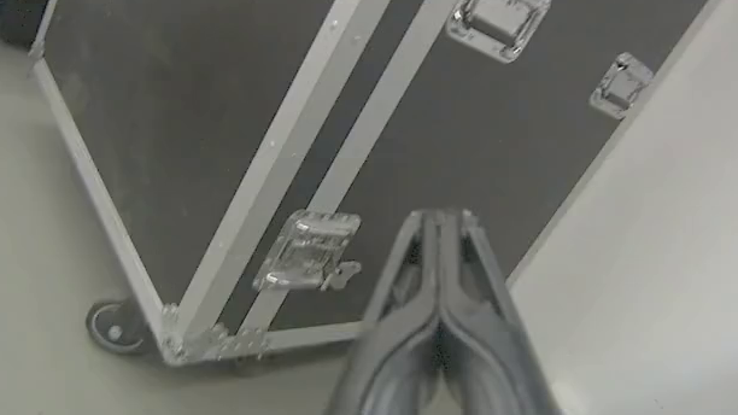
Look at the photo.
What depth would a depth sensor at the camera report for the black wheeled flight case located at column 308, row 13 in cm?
72.1 cm
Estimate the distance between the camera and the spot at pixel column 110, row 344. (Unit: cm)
104.6 cm
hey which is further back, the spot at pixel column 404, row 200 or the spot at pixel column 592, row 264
the spot at pixel column 592, row 264
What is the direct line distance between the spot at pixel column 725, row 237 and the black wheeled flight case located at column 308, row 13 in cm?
82.0 cm
